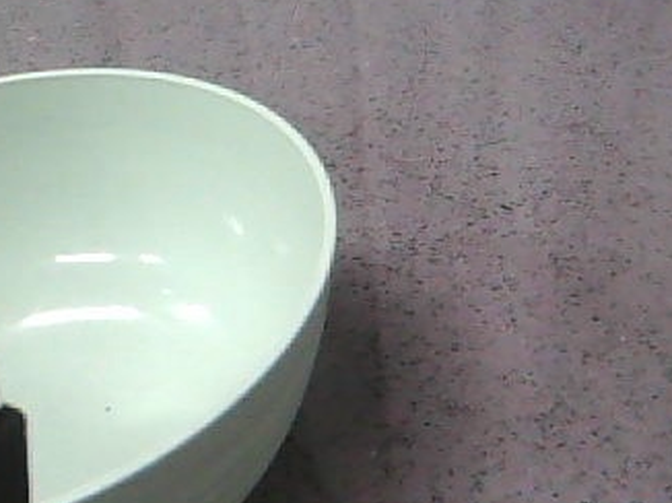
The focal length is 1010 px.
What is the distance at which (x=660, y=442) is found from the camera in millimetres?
345

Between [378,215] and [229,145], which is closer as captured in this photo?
[229,145]

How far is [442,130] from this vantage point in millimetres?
499

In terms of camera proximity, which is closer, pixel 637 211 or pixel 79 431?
pixel 79 431

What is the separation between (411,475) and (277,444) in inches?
3.10

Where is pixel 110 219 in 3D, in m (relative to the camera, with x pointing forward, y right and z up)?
(0.387, -0.086, 0.012)

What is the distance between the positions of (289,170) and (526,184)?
0.169 metres

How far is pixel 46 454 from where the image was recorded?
1.153 feet

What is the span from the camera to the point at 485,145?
485 millimetres

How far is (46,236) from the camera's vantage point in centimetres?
38.9

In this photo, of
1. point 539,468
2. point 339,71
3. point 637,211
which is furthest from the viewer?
point 339,71

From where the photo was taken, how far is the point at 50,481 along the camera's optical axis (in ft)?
1.128

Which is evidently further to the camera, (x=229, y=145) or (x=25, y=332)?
(x=25, y=332)

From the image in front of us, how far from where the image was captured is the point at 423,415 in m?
0.361

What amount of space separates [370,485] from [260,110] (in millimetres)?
127

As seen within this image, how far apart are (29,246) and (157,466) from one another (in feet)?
0.603

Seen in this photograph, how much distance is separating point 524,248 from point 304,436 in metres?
0.130

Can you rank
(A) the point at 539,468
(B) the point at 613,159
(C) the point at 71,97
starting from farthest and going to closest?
(B) the point at 613,159, (C) the point at 71,97, (A) the point at 539,468

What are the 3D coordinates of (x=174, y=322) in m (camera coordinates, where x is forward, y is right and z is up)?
(0.382, -0.060, -0.026)

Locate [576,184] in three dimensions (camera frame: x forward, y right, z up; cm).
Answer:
(45.8, 10.8, 3.0)

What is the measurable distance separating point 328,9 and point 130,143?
272 mm

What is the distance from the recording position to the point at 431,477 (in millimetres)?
341

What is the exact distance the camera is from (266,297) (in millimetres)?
350
